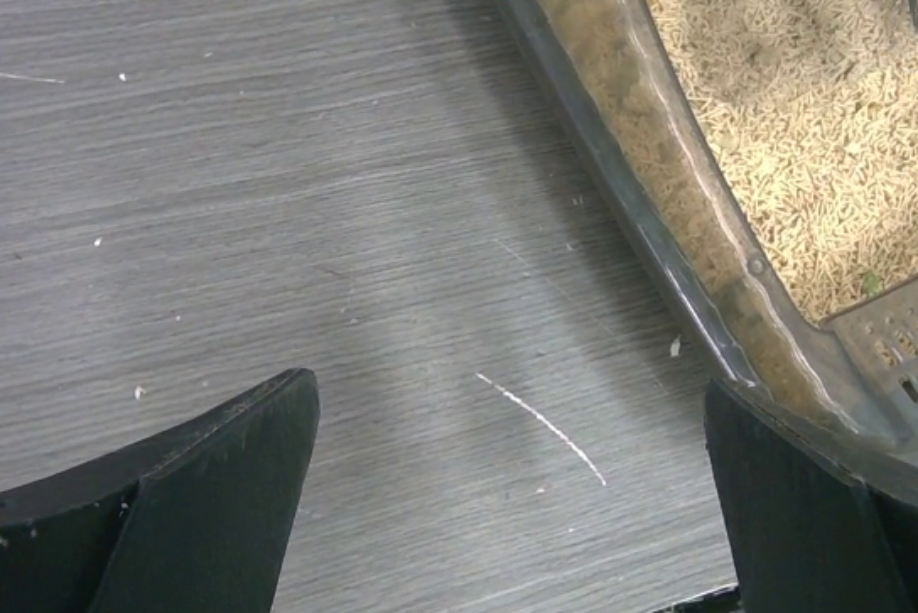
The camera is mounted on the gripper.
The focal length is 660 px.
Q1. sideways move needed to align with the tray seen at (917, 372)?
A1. 0.157 m to the right.

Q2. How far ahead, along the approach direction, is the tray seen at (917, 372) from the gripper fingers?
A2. About 0.062 m.

